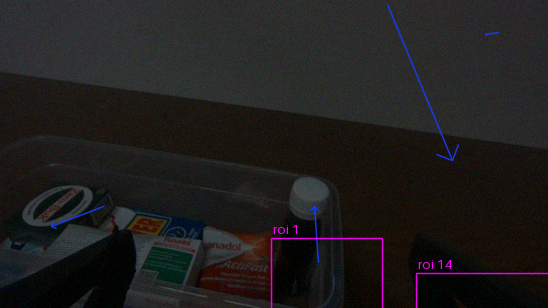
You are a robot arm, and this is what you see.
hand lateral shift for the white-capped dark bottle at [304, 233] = right 0.025 m
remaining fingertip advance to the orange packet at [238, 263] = 0.103 m
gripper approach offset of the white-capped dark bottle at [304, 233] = 0.099 m
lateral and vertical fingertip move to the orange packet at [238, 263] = left 0.029 m, down 0.112 m
